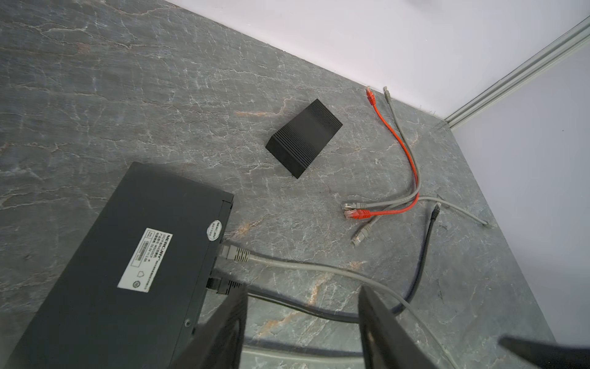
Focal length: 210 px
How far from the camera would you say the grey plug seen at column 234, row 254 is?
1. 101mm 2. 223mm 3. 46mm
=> 2
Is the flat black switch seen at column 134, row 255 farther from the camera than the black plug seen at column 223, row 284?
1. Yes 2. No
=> 2
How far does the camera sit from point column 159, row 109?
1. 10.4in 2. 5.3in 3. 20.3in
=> 1
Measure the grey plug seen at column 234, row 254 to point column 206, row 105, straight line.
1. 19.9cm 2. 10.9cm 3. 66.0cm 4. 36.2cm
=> 1
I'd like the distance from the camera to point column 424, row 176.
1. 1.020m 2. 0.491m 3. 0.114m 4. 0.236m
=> 2
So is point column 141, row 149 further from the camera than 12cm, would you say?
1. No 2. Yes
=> 2
